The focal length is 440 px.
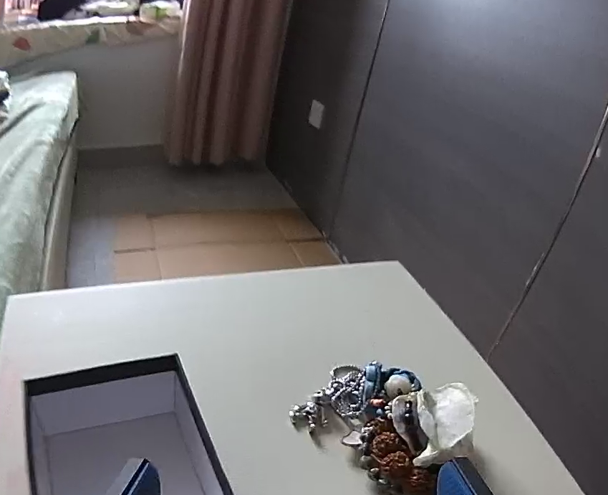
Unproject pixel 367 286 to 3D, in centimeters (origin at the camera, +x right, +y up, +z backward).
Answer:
(6.9, -4.2, -48.0)

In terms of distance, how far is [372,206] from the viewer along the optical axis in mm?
1230

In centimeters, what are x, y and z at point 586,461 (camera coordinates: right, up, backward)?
(49.6, -33.8, -58.1)

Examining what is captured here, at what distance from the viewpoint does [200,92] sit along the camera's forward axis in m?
1.603

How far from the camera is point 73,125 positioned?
1230 millimetres

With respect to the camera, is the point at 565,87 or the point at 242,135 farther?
the point at 242,135

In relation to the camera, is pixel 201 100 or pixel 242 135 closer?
pixel 201 100

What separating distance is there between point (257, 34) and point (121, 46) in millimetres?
530

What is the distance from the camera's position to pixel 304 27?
1586mm

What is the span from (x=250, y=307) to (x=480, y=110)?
69.8 cm

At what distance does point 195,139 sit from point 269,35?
1.683ft

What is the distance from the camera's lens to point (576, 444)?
23.97 inches

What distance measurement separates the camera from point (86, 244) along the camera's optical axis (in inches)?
49.37

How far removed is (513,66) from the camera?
0.751 m

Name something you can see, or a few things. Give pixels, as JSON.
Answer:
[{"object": "black box", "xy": [126, 450]}]

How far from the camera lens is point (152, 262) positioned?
4.041 ft

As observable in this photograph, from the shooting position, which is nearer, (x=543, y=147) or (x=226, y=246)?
(x=543, y=147)

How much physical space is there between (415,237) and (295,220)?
2.029ft
